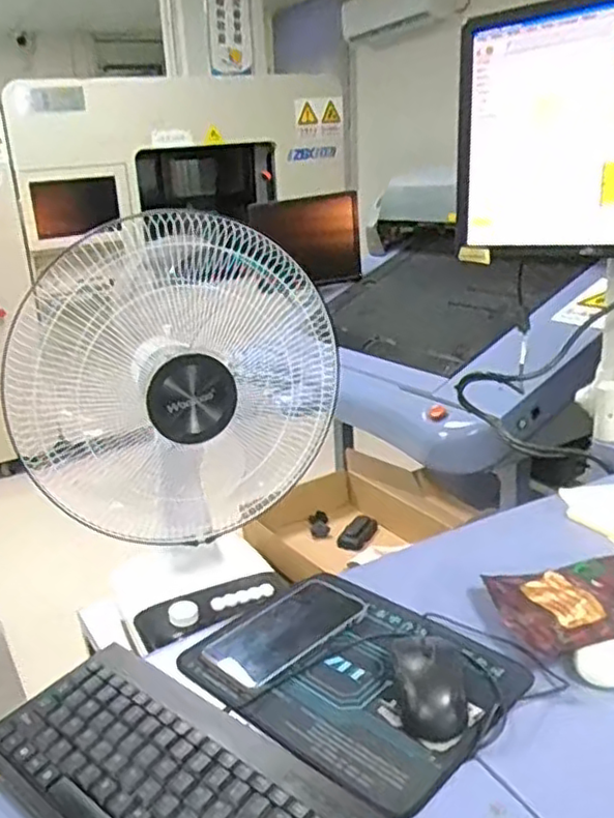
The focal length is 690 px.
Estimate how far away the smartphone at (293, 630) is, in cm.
66.2
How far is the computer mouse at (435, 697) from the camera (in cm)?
56.9
